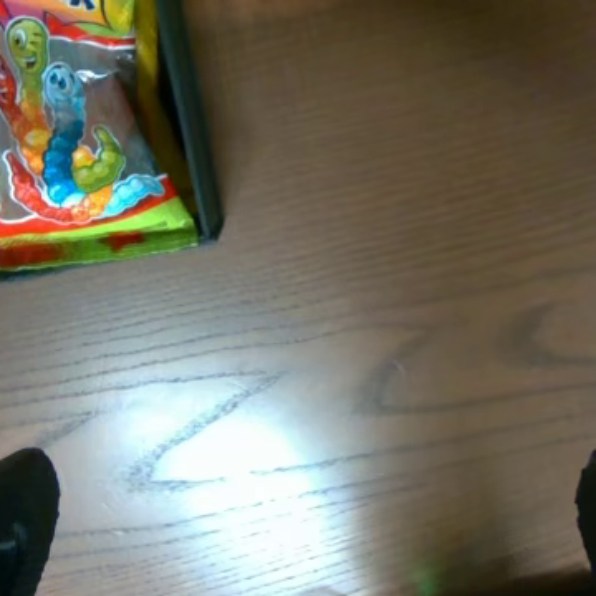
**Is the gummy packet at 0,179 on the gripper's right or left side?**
left

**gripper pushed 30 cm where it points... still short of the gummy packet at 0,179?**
no

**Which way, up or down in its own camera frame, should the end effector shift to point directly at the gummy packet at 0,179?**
up

